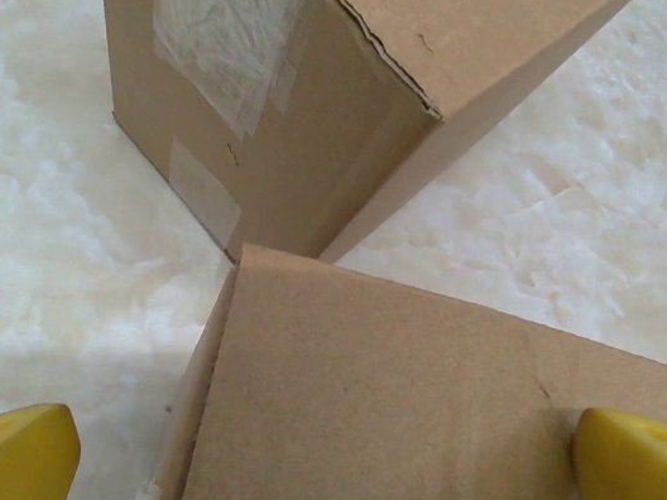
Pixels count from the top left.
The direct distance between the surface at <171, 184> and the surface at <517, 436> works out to 209 mm.
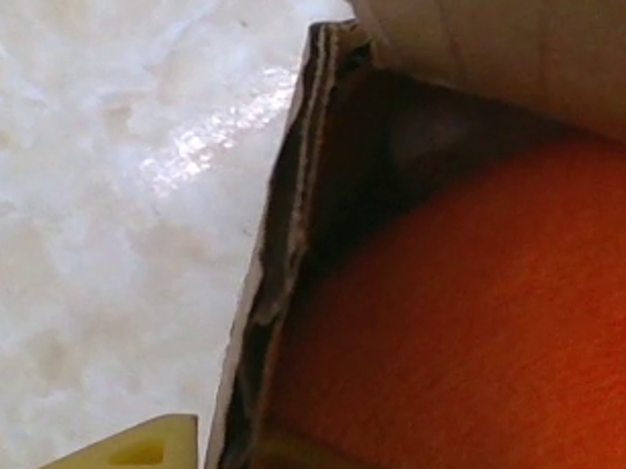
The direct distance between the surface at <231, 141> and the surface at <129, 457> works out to 232 mm.
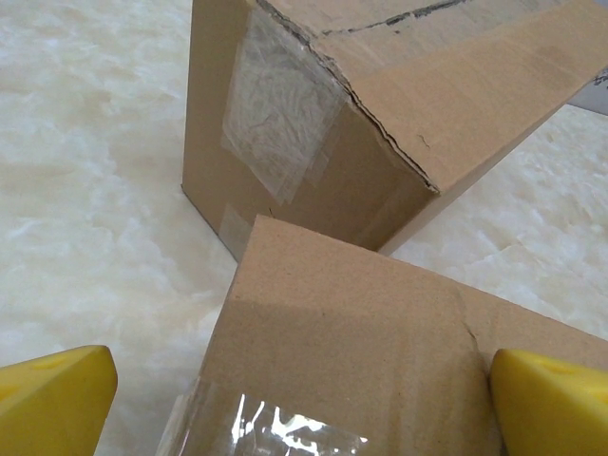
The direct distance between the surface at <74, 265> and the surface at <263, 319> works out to 179 mm.
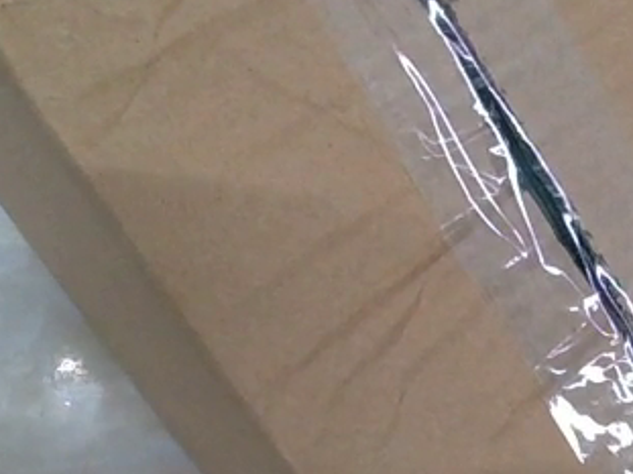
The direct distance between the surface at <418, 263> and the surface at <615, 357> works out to 48 mm.
